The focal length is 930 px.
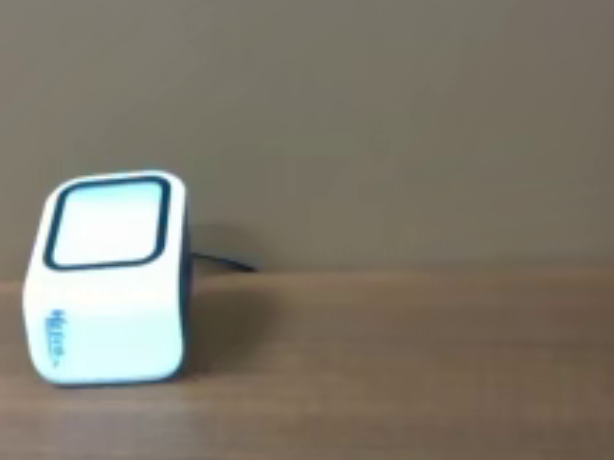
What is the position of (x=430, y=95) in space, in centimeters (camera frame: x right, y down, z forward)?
(7.3, -8.2, 59.4)

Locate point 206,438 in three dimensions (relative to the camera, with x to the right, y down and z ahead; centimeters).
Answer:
(-5.1, 10.5, 45.7)

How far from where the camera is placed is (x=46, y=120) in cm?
61.8

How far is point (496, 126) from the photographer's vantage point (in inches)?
23.59

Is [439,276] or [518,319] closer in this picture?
[518,319]

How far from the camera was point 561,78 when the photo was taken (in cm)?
58.5

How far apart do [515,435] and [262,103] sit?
270 mm

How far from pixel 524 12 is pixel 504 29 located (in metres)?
0.014

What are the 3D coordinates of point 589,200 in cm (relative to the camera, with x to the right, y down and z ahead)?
(17.3, -1.7, 61.3)

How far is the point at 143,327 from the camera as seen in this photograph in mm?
499

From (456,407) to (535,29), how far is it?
0.779 feet

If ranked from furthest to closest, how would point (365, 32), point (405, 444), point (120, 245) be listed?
point (365, 32)
point (120, 245)
point (405, 444)

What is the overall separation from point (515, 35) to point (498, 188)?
0.096 m

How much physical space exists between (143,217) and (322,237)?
0.461 feet

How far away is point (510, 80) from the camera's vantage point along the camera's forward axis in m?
0.588

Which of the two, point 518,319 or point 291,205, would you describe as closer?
point 518,319

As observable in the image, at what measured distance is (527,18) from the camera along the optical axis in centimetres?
57.4

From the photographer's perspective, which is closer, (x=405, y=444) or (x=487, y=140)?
(x=405, y=444)

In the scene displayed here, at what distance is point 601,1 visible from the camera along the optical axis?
56.7 cm

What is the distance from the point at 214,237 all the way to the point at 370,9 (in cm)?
18.2

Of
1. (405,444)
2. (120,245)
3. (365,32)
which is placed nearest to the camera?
(405,444)

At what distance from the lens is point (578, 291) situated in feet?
1.911

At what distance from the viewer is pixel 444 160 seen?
61.0 centimetres
